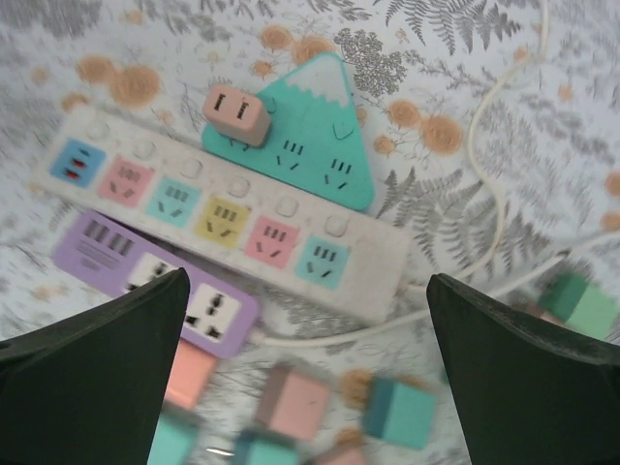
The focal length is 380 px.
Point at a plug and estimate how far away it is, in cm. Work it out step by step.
Location: (237, 115)
Edges: (205, 101), (269, 128)
Size in the image = √((269 − 205)² + (128 − 101)²) = 69 px
Actual size ≈ 4.9 cm
Depth = focal length × actual size ÷ size in the image = 380 × 4.9 ÷ 69 = 27.0 cm
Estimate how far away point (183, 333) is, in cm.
27.5
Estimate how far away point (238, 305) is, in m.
0.28
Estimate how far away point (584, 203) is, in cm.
35.1
